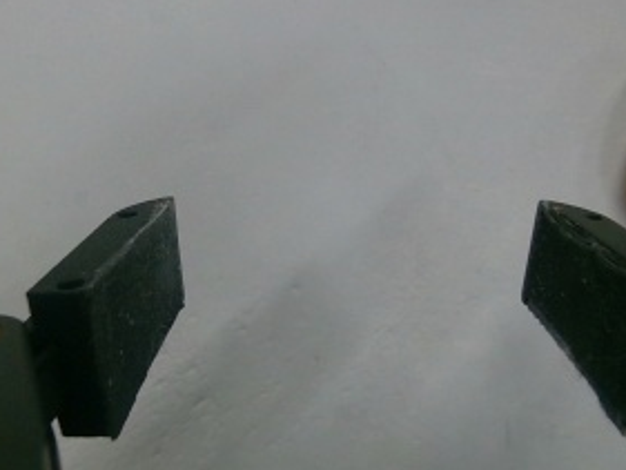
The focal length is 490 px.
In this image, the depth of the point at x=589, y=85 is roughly 178 mm.
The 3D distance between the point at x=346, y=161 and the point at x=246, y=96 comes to 43 mm.
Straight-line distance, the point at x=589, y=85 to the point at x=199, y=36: 147 mm.
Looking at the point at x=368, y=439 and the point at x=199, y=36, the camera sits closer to the point at x=368, y=439.
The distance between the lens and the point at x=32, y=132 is 162 mm.
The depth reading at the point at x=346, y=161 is 161 mm.
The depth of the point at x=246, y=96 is 171 mm.
